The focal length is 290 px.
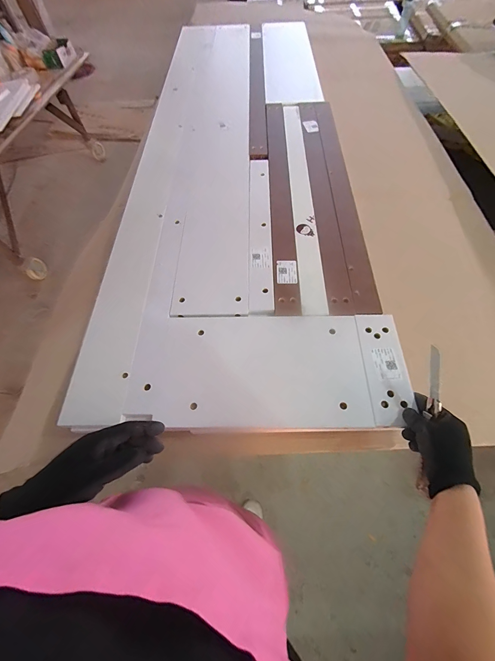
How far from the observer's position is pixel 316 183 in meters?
0.722

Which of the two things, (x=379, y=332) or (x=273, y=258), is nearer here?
(x=379, y=332)

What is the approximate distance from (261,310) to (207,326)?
105 millimetres

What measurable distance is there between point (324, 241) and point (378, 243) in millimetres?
185

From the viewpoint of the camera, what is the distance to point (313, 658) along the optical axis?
92.9cm

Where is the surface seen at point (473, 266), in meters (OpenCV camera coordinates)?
(0.515, -0.147, 0.657)

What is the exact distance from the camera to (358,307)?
0.546m

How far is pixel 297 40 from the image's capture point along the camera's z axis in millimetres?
1118

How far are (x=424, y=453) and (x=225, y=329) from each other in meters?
0.357

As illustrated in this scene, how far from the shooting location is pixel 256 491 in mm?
1173

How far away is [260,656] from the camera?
0.622ft

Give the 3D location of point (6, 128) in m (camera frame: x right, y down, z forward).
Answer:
(-1.162, -0.974, 1.420)

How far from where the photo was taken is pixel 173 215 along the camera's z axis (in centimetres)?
69.0

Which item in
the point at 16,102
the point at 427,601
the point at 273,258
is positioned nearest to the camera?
the point at 427,601

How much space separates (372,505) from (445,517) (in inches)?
39.87

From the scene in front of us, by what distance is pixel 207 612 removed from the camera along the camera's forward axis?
198 millimetres

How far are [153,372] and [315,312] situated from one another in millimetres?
309

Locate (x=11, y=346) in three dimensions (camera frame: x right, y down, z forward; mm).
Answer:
(-1328, 88, 1657)

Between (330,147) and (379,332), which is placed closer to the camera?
(379,332)

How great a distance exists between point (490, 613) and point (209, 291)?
0.550 meters

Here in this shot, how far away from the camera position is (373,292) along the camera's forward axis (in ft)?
1.821

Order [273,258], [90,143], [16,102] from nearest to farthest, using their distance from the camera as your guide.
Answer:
[273,258], [16,102], [90,143]

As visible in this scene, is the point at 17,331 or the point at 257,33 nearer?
the point at 257,33
